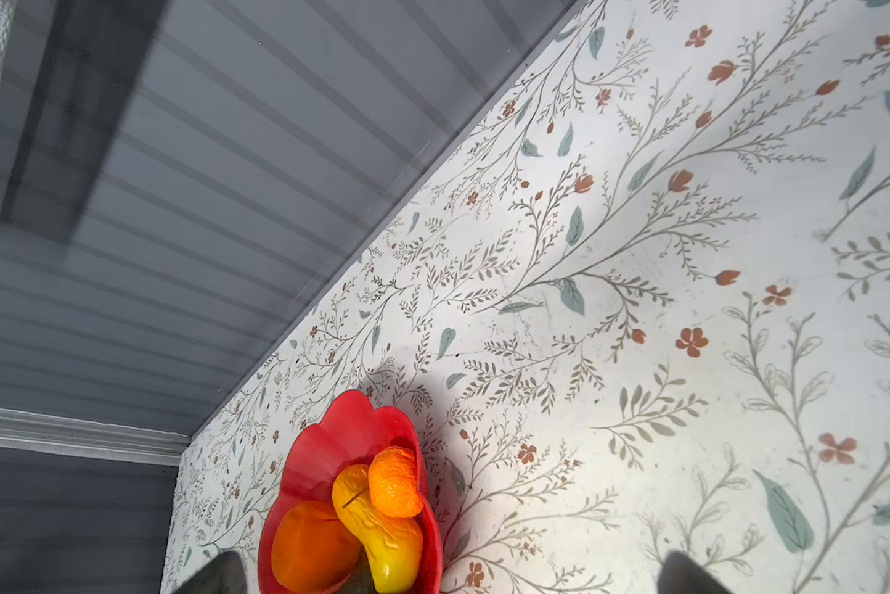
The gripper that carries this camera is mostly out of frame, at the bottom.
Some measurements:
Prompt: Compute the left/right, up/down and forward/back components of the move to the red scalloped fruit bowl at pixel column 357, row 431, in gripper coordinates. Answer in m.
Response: Left by 0.088 m, down by 0.166 m, forward by 0.258 m.

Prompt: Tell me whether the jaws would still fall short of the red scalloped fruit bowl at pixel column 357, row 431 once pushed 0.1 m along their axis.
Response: Yes.

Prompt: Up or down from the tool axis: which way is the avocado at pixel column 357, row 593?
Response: Down.

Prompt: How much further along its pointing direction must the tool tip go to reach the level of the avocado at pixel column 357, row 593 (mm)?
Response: 144 mm.

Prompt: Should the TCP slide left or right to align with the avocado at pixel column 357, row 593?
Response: Left.

